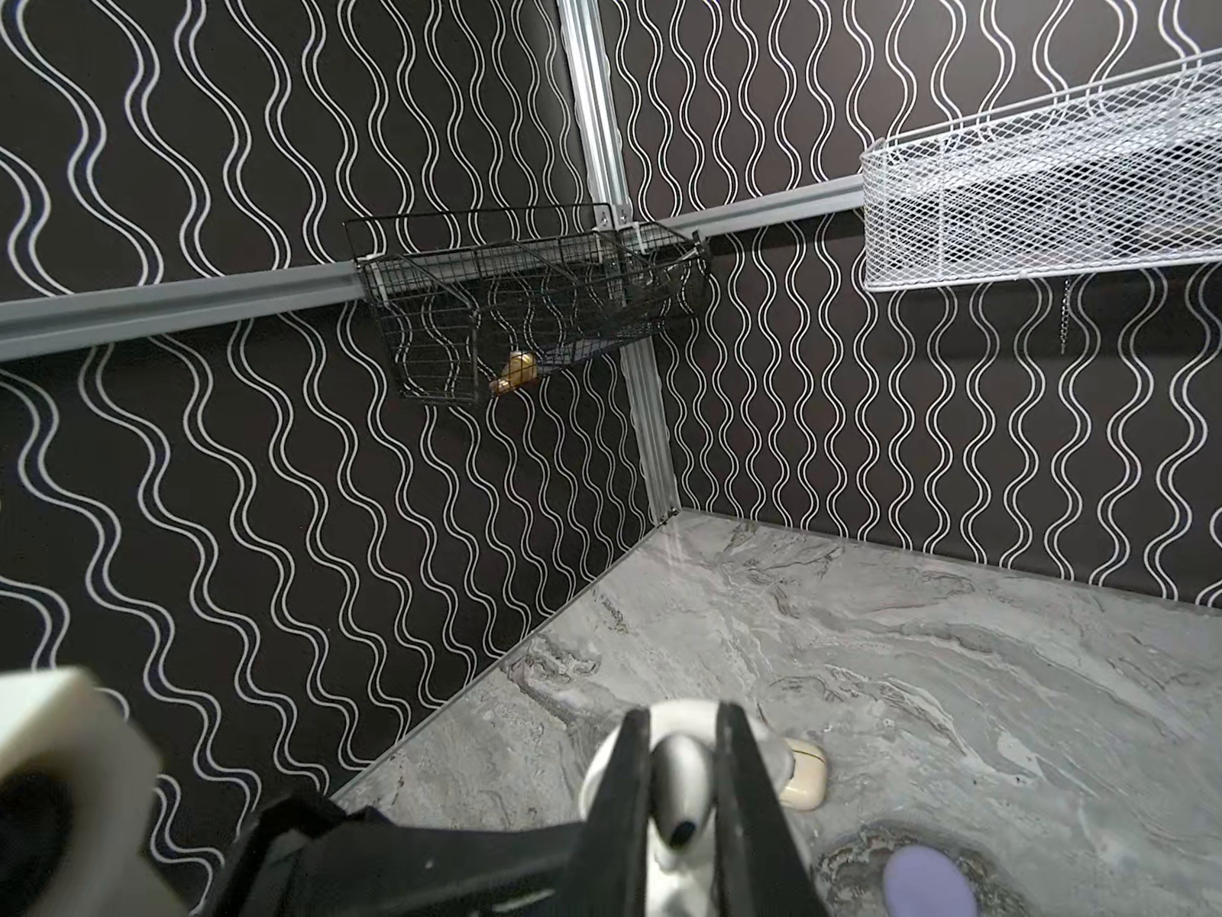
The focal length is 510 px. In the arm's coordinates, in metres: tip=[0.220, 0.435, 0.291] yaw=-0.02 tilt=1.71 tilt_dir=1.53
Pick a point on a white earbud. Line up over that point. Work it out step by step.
White earbud: pixel (682, 793)
Spot straight below the gripper: below the image
Gap right in the image ≈ 0.002 m
Gap up in the image ≈ -0.020 m (measured in the arm's xy plane; from this camera angle, the point appears above the landing spot)
Image right, in the arm's axes = (cos(yaw), sin(yaw)) = (cos(-0.02), sin(-0.02)) = (1.000, -0.020)
Image up, in the arm's axes = (-sin(yaw), cos(yaw)) = (0.020, 1.000)
Move = gap right × image right + gap up × image up = 0.002 × (1.000, -0.020) + (-0.020) × (0.020, 1.000) = (0.002, -0.020) m
Target = tip + move = (0.220, 0.435) + (0.002, -0.020) = (0.222, 0.415) m
Length of the move = √(0.002² + (-0.020)²) = 0.02010 m
Lined up before moving (within 0.02 m)? 0.02010 ≥ 0.02, so no
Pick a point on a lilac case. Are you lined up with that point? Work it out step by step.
Lilac case: pixel (926, 881)
Spot straight below the gripper: below the image
Gap right in the image ≈ 0.104 m
Gap up in the image ≈ 0.133 m
Image right, in the arm's axes = (cos(yaw), sin(yaw)) = (cos(-0.02), sin(-0.02)) = (1.000, -0.020)
Image up, in the arm's axes = (-sin(yaw), cos(yaw)) = (0.020, 1.000)
Move = gap right × image right + gap up × image up = 0.104 × (1.000, -0.020) + 0.133 × (0.020, 1.000) = (0.107, 0.131) m
Target = tip + move = (0.220, 0.435) + (0.107, 0.131) = (0.327, 0.566) m
Length of the move = √(0.107² + 0.131²) = 0.169 m
Lined up (within 0.02 m)? 0.169 ≥ 0.02, so no
